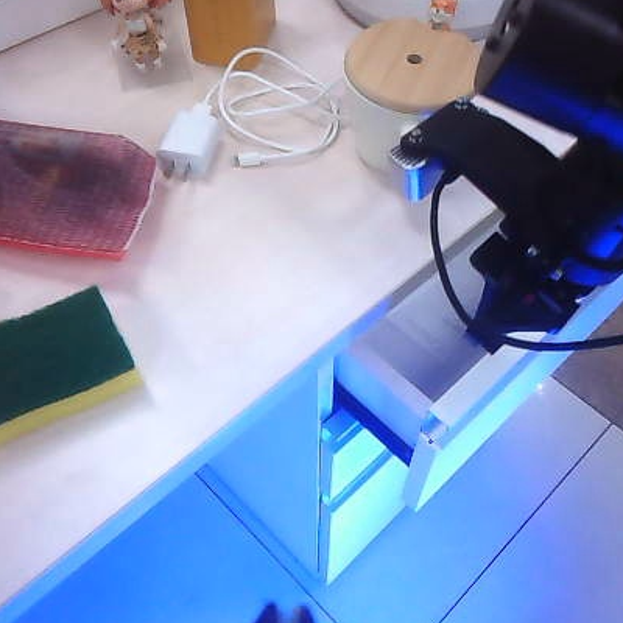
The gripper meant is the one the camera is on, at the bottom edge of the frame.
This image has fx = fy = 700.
[INFO] gripper advance to level with the drawer @ [433, 421]: 13 inches.
[INFO] TCP lateral offset to the sponge: Left 8 inches.
[INFO] the sponge axial distance ahead of gripper: 11 inches.
[INFO] the drawer @ [433, 421] L/R of the jaws: Right.
